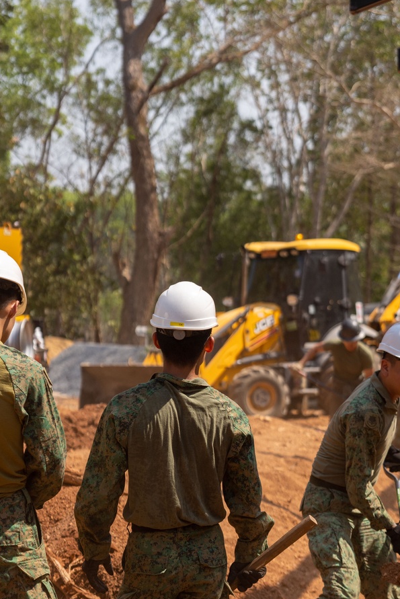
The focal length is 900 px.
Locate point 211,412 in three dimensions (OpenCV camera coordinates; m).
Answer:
(0.05, 0.45, 3.62)

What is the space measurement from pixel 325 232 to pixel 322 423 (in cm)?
2776

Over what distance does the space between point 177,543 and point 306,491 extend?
1.36 metres

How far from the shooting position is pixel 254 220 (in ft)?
132

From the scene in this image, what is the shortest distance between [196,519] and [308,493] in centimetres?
135

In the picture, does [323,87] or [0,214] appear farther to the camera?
[323,87]

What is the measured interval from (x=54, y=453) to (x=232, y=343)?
10.7 metres

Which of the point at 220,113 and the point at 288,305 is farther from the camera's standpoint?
the point at 220,113

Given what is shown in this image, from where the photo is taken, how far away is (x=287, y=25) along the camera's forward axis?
817 inches

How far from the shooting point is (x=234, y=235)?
4041 cm

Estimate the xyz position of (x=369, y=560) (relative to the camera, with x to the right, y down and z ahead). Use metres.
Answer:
(0.90, 1.38, 4.72)

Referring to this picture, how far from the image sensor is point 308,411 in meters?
14.5

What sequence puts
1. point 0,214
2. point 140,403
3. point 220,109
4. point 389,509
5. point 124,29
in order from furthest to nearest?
1. point 220,109
2. point 0,214
3. point 124,29
4. point 389,509
5. point 140,403

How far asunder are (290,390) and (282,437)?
3951 millimetres

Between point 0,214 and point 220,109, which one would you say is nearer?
point 0,214

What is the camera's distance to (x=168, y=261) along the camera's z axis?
4148 cm

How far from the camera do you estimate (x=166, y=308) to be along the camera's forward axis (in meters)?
3.62

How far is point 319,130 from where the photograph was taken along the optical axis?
3558cm

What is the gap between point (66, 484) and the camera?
248 inches

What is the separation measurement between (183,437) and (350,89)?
28813 millimetres

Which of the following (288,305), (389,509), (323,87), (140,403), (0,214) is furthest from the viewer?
(323,87)

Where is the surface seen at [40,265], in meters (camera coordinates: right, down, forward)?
(-4.77, -1.00, 27.06)

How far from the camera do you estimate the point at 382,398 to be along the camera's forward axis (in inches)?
180
